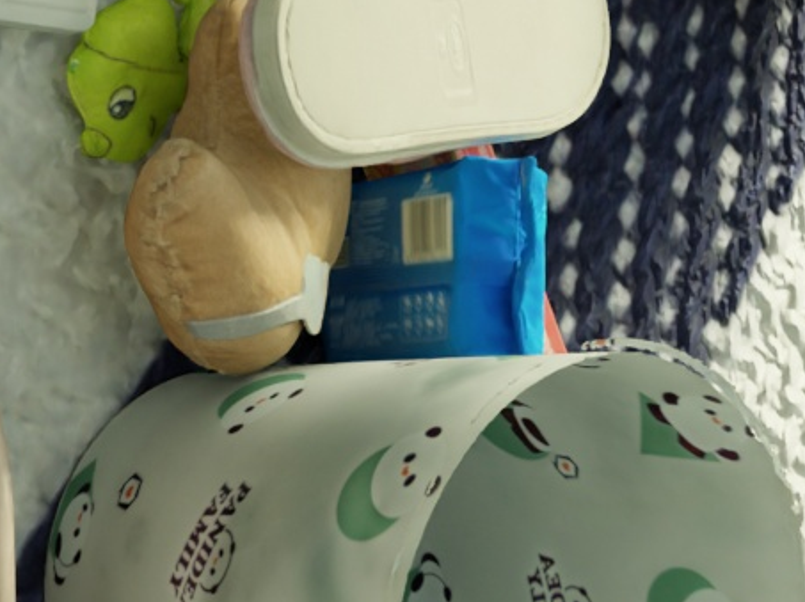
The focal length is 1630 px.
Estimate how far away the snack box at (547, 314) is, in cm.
82.3
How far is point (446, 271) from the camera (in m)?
0.732
